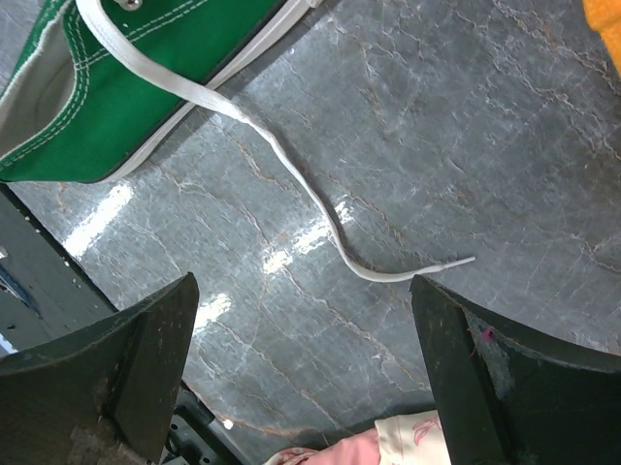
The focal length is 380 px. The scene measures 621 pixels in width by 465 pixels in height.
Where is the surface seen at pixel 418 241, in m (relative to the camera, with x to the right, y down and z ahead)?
(0.064, 0.005, 0.222)

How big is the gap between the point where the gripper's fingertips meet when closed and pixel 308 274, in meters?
0.097

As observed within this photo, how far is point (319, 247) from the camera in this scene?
238 millimetres

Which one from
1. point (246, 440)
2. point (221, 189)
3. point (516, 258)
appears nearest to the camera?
point (516, 258)

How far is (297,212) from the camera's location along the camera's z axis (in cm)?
23.3

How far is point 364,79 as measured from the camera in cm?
19.9

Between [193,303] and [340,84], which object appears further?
[340,84]

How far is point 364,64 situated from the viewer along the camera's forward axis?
19.7cm

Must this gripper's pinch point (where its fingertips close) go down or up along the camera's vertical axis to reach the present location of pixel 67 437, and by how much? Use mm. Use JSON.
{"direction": "down", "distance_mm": 17}

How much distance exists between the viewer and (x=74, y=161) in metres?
0.201

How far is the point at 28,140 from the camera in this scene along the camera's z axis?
0.186 metres

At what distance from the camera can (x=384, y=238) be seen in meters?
0.226

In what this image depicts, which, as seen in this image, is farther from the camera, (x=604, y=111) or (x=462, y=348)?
(x=604, y=111)

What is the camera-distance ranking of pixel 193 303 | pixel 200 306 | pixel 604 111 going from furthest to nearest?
pixel 200 306, pixel 604 111, pixel 193 303

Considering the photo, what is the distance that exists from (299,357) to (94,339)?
0.199 metres

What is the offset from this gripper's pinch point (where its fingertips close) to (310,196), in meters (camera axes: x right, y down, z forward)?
(0.003, -0.043, 0.079)

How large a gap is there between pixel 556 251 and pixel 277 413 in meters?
0.223

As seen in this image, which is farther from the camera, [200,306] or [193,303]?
[200,306]

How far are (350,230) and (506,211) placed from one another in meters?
0.086

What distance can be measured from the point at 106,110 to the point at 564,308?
27.1cm

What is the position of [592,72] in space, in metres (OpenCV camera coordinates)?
(0.133, -0.076, 0.176)

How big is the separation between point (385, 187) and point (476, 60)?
0.077 metres

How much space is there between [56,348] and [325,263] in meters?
0.172

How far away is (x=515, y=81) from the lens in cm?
18.4

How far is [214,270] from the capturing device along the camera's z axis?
0.857ft

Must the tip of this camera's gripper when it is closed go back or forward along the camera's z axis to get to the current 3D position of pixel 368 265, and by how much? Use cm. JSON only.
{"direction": "forward", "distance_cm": 8.5}

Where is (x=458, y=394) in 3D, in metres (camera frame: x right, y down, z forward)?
(0.042, 0.045, 0.105)
